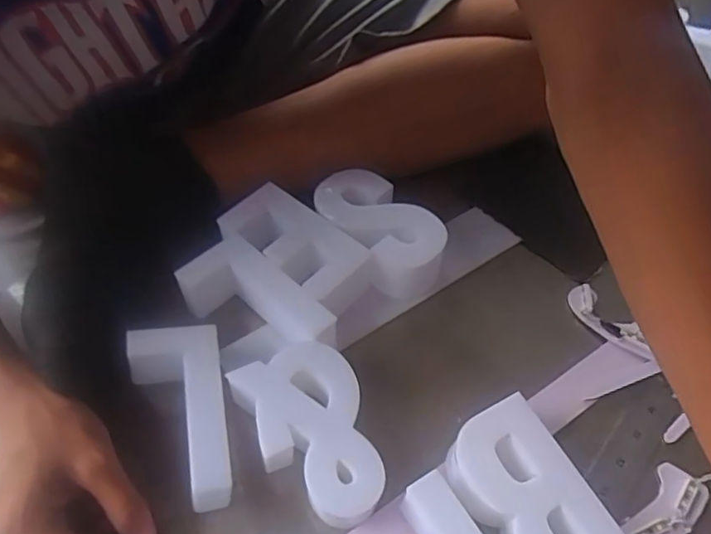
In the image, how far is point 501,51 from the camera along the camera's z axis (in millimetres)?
489

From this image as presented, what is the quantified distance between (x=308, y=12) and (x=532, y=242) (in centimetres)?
28.7

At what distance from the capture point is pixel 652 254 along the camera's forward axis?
0.279 metres

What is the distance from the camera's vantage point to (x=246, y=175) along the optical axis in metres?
0.474

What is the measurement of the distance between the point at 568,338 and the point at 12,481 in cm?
38.5

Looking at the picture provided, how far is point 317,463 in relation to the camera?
333mm

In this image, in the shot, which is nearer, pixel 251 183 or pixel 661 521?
pixel 661 521

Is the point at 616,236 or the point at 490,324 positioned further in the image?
the point at 490,324

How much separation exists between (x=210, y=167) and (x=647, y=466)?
392 mm

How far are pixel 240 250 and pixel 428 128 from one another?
20.6cm

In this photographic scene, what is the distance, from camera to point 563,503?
323 mm

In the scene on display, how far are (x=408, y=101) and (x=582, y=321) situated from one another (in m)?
0.236

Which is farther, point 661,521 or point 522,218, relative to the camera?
point 522,218

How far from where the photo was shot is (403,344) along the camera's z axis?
44.4 centimetres

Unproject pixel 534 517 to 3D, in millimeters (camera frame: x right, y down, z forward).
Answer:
(102, 142, 318)

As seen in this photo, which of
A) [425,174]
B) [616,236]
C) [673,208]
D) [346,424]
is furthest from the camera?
[425,174]

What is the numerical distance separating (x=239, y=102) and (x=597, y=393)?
0.381 metres

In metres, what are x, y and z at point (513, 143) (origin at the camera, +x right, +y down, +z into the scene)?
(0.139, -0.107, 0.509)

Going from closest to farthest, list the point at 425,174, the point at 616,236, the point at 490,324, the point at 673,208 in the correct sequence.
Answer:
the point at 673,208
the point at 616,236
the point at 490,324
the point at 425,174

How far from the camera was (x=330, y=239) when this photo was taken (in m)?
0.430

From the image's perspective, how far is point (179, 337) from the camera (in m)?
0.371

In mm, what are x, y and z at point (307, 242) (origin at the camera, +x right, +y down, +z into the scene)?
(-36, -18, 430)

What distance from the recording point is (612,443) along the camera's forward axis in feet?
1.280
